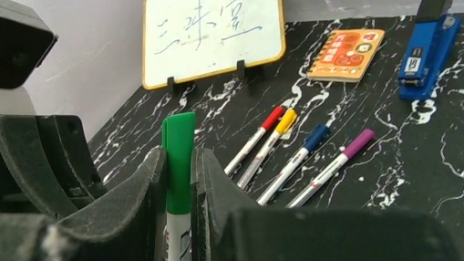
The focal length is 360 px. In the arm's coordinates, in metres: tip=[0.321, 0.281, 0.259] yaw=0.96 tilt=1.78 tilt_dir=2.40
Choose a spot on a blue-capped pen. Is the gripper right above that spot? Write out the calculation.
Blue-capped pen: at (314, 139)
Where the gripper would land: (180, 155)
Offset right in the image ≈ 0.047 m
Offset up in the image ≈ 0.216 m
Image right, in the arm's axes = (cos(yaw), sin(yaw)) = (cos(0.96), sin(0.96)) = (0.574, 0.819)
Image up, in the arm's axes = (-sin(yaw), cos(yaw)) = (-0.819, 0.574)
Move = offset right × image right + offset up × image up = 0.047 × (0.574, 0.819) + 0.216 × (-0.819, 0.574) = (-0.150, 0.162) m
New position = tip + move = (0.321, 0.281) + (-0.150, 0.162) = (0.171, 0.443) m
Length of the move = √((-0.150)² + 0.162²) = 0.221 m
Lined up (within 0.02 m)? 0.221 ≥ 0.02, so no
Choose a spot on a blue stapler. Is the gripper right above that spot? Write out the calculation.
Blue stapler: at (435, 29)
Where the gripper would land: (180, 155)
Offset right in the image ≈ 0.221 m
Offset up in the image ≈ 0.270 m
Image right, in the arm's axes = (cos(yaw), sin(yaw)) = (cos(0.96), sin(0.96)) = (0.574, 0.819)
Image up, in the arm's axes = (-sin(yaw), cos(yaw)) = (-0.819, 0.574)
Move = offset right × image right + offset up × image up = 0.221 × (0.574, 0.819) + 0.270 × (-0.819, 0.574) = (-0.094, 0.336) m
New position = tip + move = (0.321, 0.281) + (-0.094, 0.336) = (0.227, 0.617) m
Length of the move = √((-0.094)² + 0.336²) = 0.349 m
Lined up (within 0.02 m)? 0.349 ≥ 0.02, so no
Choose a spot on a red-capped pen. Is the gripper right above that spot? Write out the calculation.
Red-capped pen: at (271, 120)
Where the gripper would land: (180, 155)
Offset right in the image ≈ 0.003 m
Offset up in the image ≈ 0.280 m
Image right, in the arm's axes = (cos(yaw), sin(yaw)) = (cos(0.96), sin(0.96)) = (0.574, 0.819)
Image up, in the arm's axes = (-sin(yaw), cos(yaw)) = (-0.819, 0.574)
Move = offset right × image right + offset up × image up = 0.003 × (0.574, 0.819) + 0.280 × (-0.819, 0.574) = (-0.228, 0.163) m
New position = tip + move = (0.321, 0.281) + (-0.228, 0.163) = (0.093, 0.444) m
Length of the move = √((-0.228)² + 0.163²) = 0.280 m
Lined up (within 0.02 m)? 0.280 ≥ 0.02, so no
